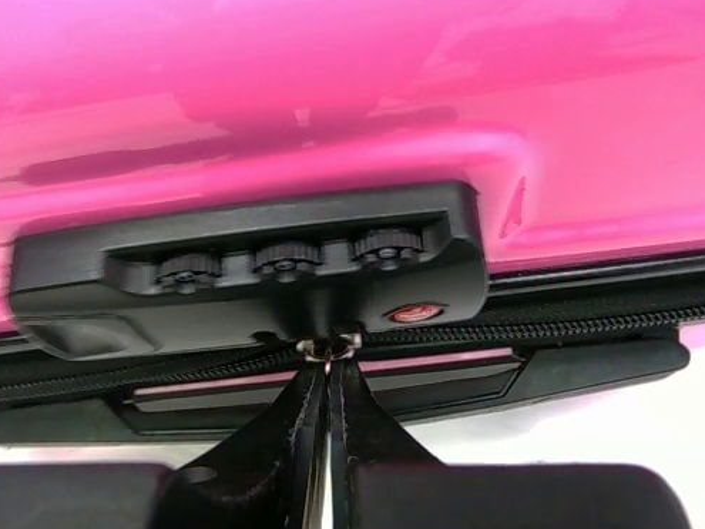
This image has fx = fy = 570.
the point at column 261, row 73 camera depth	2.9 inches
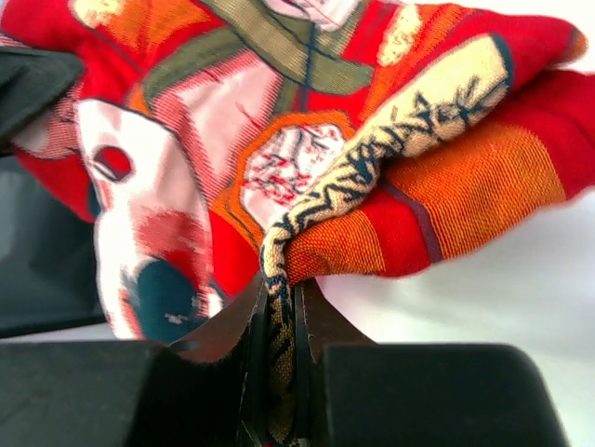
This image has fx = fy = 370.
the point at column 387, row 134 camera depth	4.9 inches
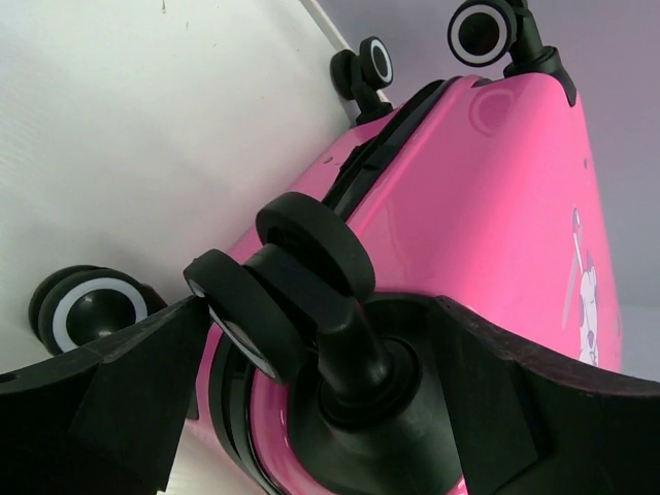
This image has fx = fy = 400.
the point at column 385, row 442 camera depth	5.5 inches
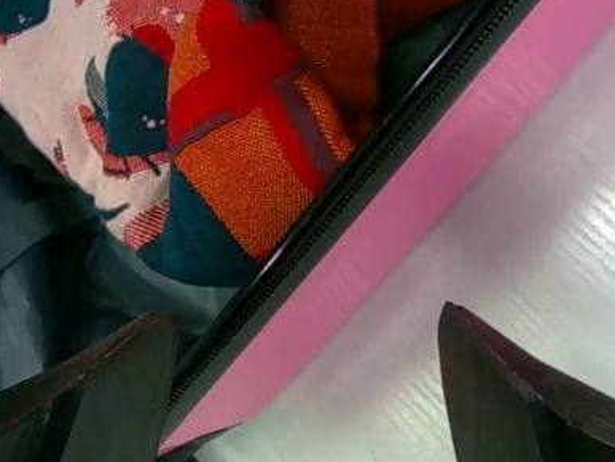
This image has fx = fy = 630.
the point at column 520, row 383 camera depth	3.7 inches
